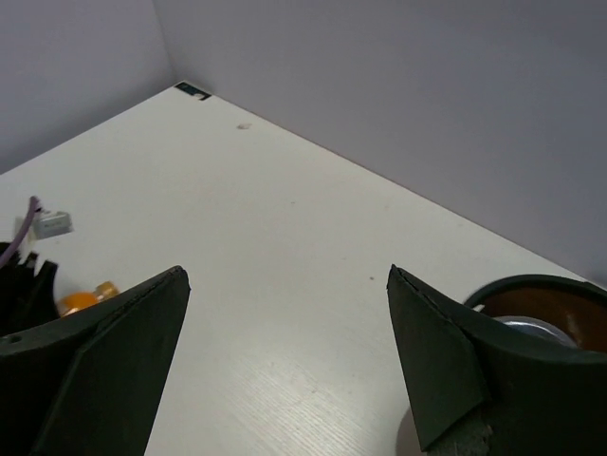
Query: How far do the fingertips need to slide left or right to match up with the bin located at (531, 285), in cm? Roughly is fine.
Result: Looks like 20 cm right.
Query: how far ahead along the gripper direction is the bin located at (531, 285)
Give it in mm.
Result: It's 83 mm.
